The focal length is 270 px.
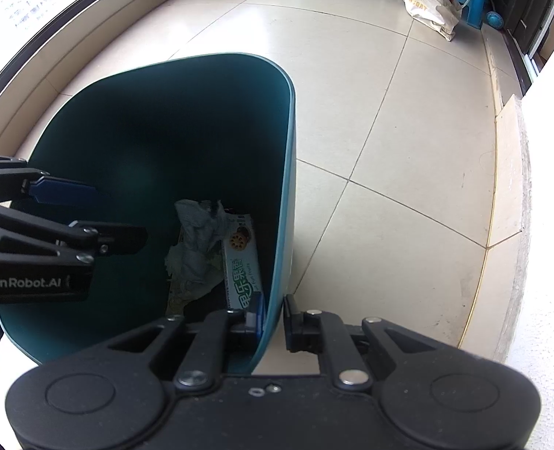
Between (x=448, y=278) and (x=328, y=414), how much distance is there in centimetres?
39.3

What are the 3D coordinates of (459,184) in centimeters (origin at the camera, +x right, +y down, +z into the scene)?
(31.7, -7.4, 39.6)

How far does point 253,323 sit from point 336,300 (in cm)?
27.9

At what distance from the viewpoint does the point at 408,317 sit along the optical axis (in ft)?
1.095

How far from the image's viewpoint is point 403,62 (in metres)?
0.514

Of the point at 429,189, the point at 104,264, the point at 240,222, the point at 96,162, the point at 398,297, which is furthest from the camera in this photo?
the point at 429,189

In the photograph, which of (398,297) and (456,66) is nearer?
(398,297)

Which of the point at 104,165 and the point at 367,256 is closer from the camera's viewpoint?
the point at 104,165

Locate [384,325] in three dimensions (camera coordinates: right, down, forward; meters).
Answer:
(0.037, 0.034, 0.084)

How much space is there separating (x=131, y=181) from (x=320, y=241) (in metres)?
0.260

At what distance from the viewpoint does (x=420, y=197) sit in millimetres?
393

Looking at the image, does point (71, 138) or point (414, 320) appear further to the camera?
point (414, 320)

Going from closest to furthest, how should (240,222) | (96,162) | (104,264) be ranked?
(96,162) < (104,264) < (240,222)

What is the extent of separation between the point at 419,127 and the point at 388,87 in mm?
116

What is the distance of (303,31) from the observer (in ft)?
1.883

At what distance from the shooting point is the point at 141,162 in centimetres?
22.4

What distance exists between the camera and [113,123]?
0.601ft

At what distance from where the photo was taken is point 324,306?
1.155 ft

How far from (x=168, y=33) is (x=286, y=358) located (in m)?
0.908

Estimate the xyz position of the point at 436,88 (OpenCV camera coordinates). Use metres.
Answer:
(0.353, -0.309, 0.479)

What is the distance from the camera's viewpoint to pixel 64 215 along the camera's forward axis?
0.169 metres

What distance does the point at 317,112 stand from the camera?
0.467 metres

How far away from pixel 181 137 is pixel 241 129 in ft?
0.190
